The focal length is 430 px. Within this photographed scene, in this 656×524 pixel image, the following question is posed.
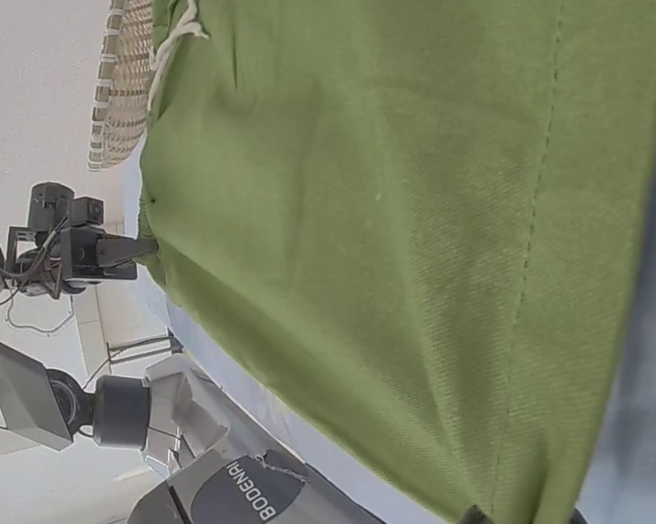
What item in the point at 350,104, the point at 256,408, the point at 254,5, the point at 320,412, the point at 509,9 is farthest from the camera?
the point at 256,408

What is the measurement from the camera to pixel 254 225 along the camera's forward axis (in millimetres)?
203

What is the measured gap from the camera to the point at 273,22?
19.4 cm

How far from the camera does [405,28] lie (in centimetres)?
11.2

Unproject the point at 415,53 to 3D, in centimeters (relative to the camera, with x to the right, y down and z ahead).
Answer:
(2.0, -5.6, 10.9)

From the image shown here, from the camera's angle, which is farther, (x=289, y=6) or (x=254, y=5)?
(x=254, y=5)

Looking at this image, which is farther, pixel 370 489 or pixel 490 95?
pixel 370 489

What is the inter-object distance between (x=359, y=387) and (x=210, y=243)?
0.14 meters

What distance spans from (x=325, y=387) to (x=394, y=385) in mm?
51

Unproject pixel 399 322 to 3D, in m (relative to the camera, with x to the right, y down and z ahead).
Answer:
(0.020, 0.017, 0.124)

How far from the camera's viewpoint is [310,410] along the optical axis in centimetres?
17.3

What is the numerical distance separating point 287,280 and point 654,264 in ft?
0.45

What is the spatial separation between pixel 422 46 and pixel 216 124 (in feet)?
0.53

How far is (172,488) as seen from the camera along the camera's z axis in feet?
0.93

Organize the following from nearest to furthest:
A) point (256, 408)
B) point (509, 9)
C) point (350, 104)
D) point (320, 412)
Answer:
point (509, 9) → point (350, 104) → point (320, 412) → point (256, 408)

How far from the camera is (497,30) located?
8.6cm

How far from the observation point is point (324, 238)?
156mm

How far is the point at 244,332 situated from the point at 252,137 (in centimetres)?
9.3

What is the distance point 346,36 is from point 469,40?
57mm

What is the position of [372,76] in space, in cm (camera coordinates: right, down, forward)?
(1.0, -5.4, 12.4)

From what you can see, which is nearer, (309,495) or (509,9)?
(509,9)

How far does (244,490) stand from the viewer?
0.853 ft

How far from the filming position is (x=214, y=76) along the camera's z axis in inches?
10.35
